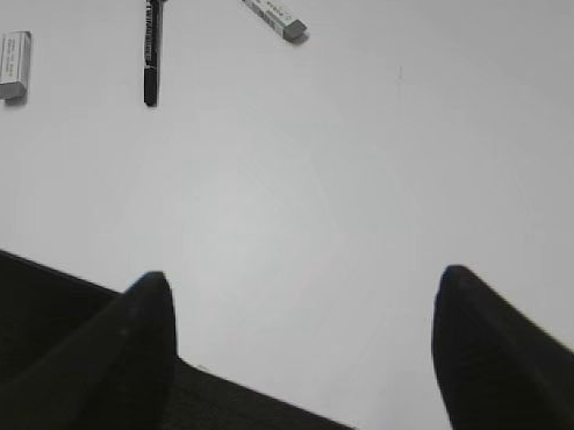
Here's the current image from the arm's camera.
Q1. What's the z-distance of the mid-desk pen near (152, 22) from the camera, in centimetres? Roughly is fine. Say it as you would aloud.
A1. Forty-two centimetres

Q2. In the tool frame, what is the left/right and up/down move toward the mid-desk pen near (152, 22), in centimetres? Roughly is fine. Say it as you would aloud.
A2. Left by eleven centimetres / up by one centimetre

